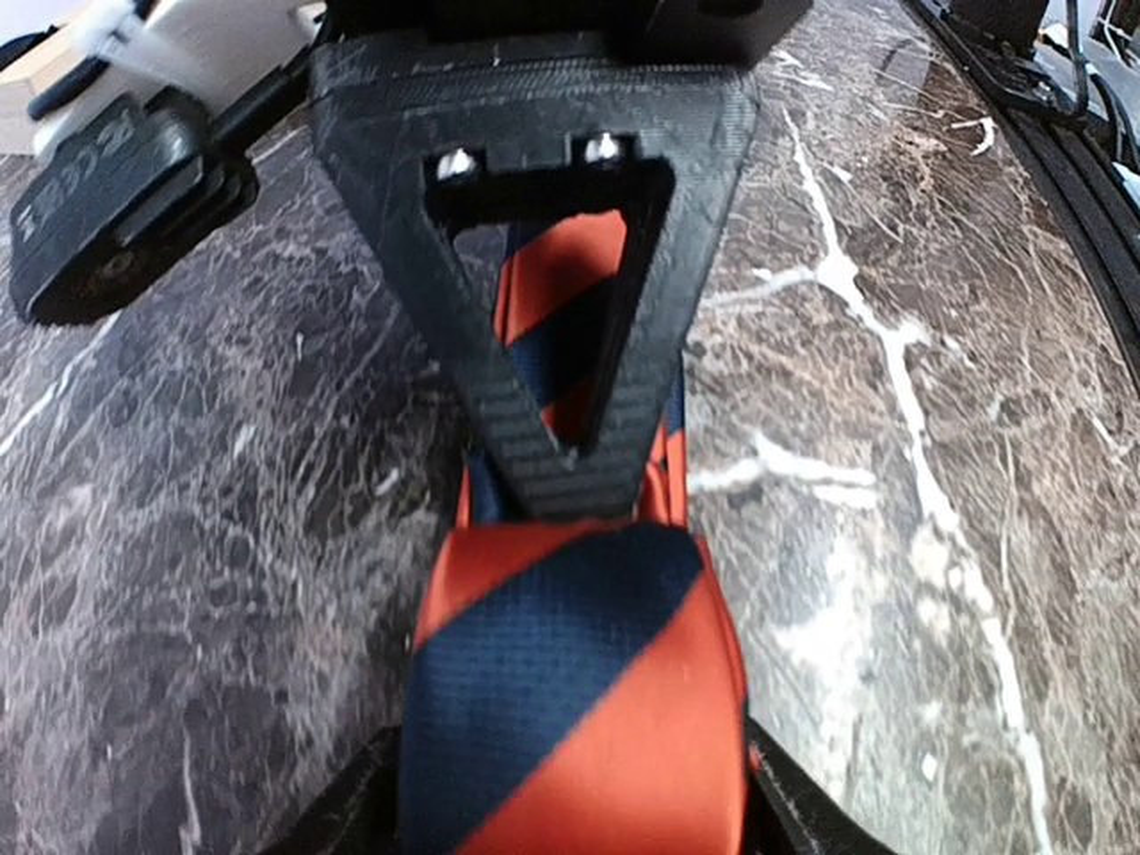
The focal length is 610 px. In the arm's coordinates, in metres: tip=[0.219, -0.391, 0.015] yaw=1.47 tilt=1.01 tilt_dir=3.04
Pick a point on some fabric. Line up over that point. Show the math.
Fabric: at (576, 711)
Going straight down, the gripper lands at: (569, 753)
Offset right in the picture ≈ 0.001 m
Offset up in the picture ≈ 0.003 m
Picture right, in the arm's axes = (cos(yaw), sin(yaw)) = (cos(1.47), sin(1.47)) = (0.101, 0.995)
Picture up, in the arm's axes = (-sin(yaw), cos(yaw)) = (-0.995, 0.101)
Move = offset right × picture right + offset up × picture up = 0.001 × (0.101, 0.995) + 0.003 × (-0.995, 0.101) = (-0.003, 0.001) m
Target = tip + move = (0.219, -0.391) + (-0.003, 0.001) = (0.216, -0.390) m
Distance to move = √((-0.003)² + 0.001²) = 0.003 m
Lined up before moving (within 0.02 m)? 0.003 < 0.02, so yes
